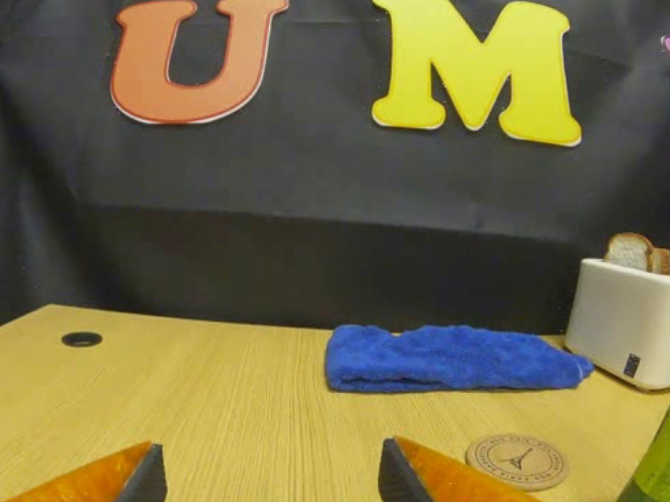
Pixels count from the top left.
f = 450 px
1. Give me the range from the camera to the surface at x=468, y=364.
446 millimeters
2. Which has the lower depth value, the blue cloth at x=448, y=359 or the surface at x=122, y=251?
the blue cloth at x=448, y=359
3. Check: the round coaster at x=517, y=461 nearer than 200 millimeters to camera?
no
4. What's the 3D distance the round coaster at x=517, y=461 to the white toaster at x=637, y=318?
290 millimeters
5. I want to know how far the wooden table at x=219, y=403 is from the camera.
359 millimeters
